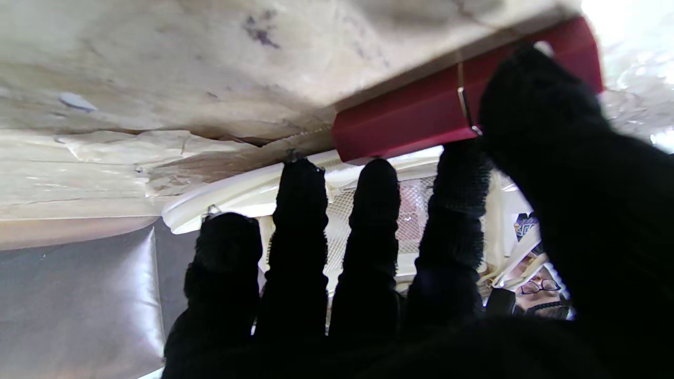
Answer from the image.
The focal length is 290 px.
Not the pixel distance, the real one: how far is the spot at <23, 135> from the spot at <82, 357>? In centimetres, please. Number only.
37.2

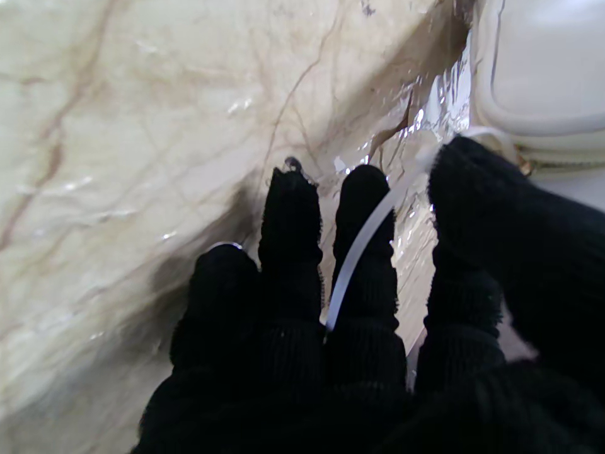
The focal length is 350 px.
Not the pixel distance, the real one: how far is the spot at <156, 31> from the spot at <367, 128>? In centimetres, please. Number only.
11.0

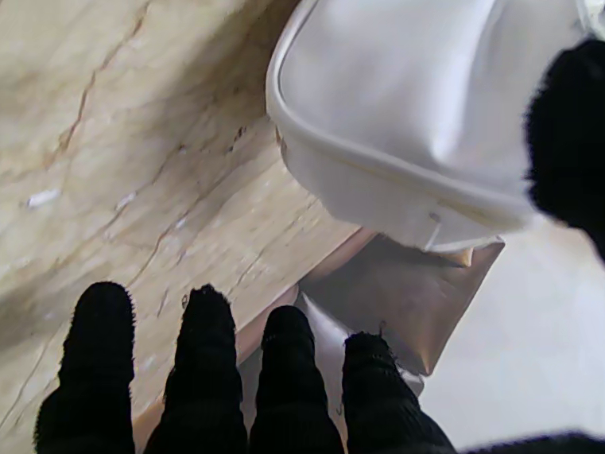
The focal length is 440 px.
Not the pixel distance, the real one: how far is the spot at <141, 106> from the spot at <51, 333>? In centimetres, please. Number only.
14.0

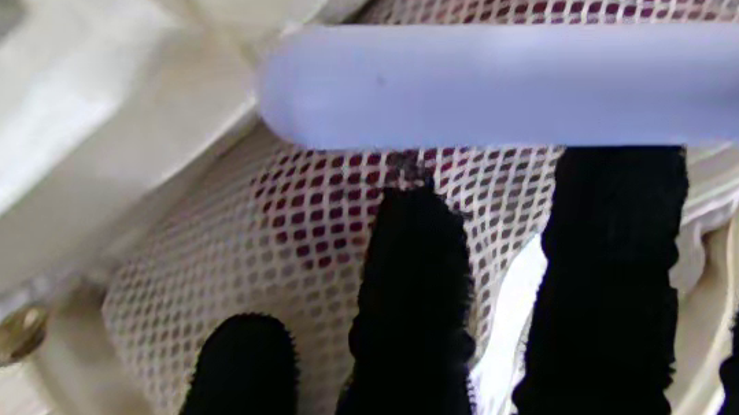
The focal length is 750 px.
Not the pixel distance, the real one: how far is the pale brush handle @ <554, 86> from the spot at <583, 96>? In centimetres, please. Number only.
0.4

